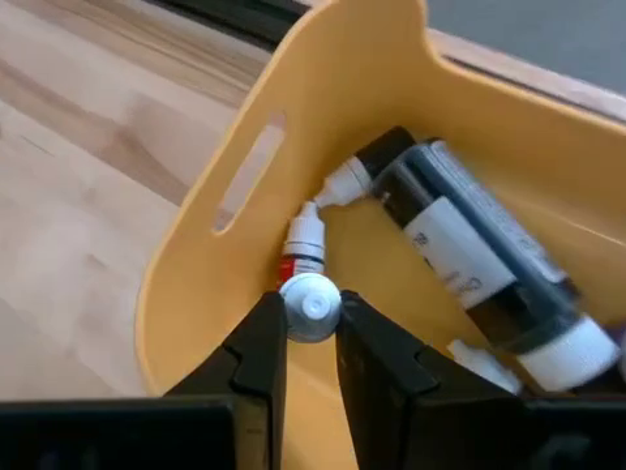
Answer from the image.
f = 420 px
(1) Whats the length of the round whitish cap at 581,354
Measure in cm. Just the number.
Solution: 2.6
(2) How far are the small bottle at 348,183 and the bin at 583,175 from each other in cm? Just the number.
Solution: 8.5
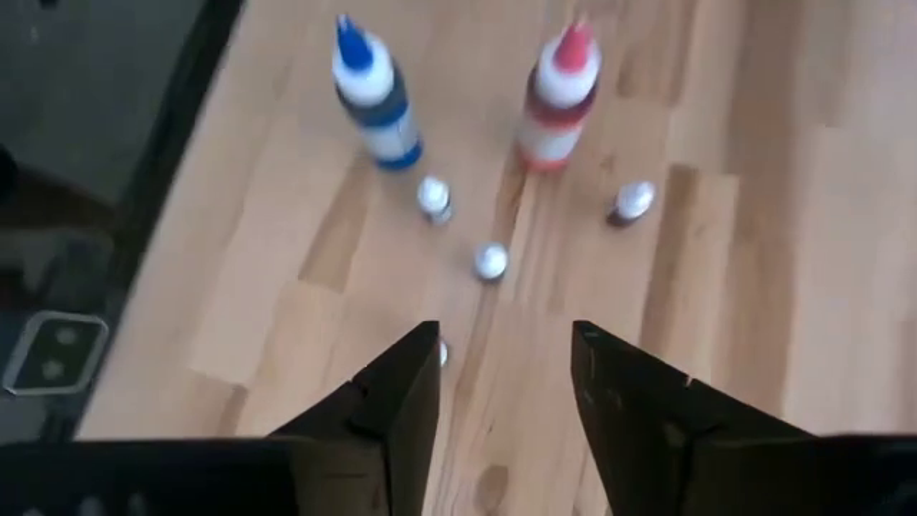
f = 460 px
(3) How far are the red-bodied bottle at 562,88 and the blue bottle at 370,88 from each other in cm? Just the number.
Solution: 8.9
